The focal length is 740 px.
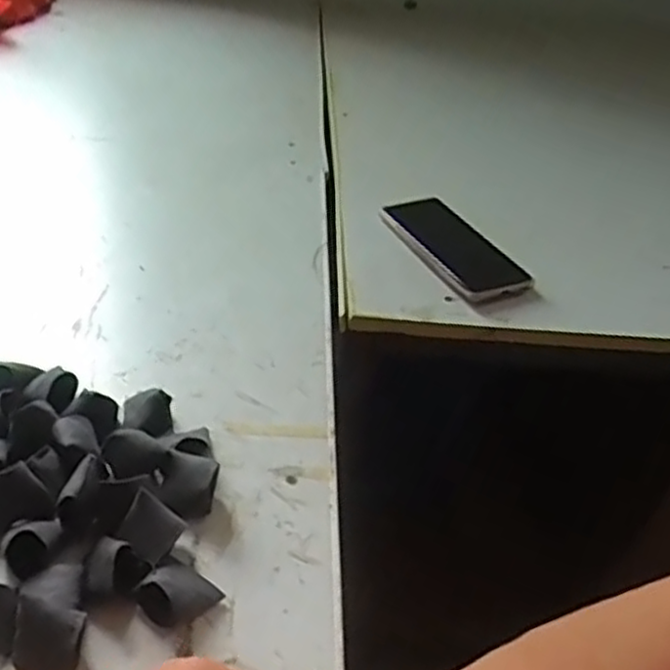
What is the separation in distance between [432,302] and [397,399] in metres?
0.231

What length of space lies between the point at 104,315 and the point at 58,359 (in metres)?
0.056

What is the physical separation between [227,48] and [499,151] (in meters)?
0.360

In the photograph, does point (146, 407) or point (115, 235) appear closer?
point (146, 407)

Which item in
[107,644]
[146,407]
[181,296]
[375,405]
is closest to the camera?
[107,644]

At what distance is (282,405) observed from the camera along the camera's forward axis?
565mm

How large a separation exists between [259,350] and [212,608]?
9.06 inches

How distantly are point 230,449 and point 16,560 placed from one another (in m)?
0.160

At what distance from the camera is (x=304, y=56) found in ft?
3.345

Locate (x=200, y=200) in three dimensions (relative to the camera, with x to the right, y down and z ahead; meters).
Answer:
(-0.147, -0.146, 0.801)

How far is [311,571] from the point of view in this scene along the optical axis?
1.510 feet

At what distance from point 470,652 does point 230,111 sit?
80.0 centimetres

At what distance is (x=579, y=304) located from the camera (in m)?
1.350

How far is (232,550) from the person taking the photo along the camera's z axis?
461 millimetres

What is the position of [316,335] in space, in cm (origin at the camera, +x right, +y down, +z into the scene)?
(-1.6, 0.1, 62.1)

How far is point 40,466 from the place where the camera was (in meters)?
0.462

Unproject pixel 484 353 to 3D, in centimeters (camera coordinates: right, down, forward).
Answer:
(13.7, 1.7, 69.8)

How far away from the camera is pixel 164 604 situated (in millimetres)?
405

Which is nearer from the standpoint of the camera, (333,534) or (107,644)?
(107,644)

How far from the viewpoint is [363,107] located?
3.048 ft

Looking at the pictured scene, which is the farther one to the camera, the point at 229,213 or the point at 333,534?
the point at 229,213

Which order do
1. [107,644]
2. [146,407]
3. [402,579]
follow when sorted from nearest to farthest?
1. [107,644]
2. [146,407]
3. [402,579]

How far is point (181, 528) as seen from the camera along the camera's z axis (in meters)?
0.451
